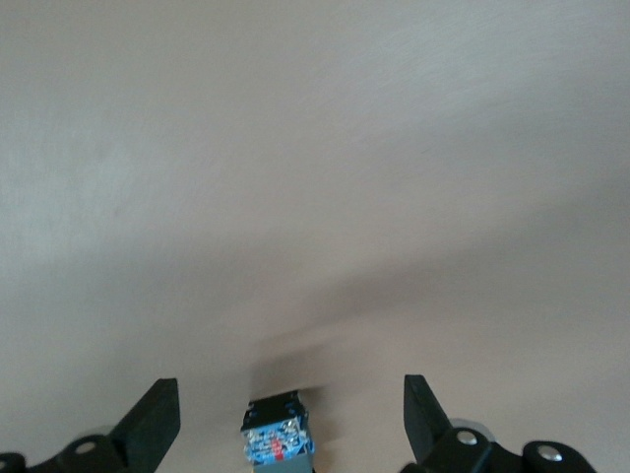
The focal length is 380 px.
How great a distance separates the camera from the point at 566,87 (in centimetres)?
20.6

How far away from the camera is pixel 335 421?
0.241m

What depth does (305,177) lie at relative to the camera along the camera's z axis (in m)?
0.211

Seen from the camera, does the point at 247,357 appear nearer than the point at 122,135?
No

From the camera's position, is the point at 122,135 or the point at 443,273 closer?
the point at 122,135

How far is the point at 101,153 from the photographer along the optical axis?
0.205 meters

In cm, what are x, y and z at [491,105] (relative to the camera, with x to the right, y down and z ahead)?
(9.5, -7.4, 20.7)

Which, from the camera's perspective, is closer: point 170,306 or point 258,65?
point 258,65

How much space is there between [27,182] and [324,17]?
183 millimetres

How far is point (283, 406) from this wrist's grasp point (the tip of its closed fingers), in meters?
0.072

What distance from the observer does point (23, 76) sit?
19.7 centimetres

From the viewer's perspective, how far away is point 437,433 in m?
0.113

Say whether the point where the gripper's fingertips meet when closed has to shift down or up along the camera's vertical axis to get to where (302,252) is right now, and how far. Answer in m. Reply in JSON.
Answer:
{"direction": "up", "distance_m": 0.055}

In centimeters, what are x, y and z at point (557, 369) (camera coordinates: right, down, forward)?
(15.1, 8.1, 23.8)

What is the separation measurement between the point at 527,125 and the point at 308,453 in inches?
8.75

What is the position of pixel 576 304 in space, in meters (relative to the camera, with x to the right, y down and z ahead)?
(0.157, 0.039, 0.230)

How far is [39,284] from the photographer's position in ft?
0.715

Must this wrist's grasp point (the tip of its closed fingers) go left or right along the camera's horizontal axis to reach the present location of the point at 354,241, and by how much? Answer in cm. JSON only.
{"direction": "right", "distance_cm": 3.1}

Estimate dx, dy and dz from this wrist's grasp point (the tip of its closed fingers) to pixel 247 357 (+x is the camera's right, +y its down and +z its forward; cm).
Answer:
(-3.2, 0.8, 6.7)

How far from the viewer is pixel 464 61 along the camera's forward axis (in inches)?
7.95

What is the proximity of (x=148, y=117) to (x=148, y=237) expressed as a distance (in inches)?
2.58

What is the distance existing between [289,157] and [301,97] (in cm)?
3.2

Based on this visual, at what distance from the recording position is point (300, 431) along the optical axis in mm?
215

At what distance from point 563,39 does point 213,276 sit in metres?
0.230

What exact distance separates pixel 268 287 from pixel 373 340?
71mm
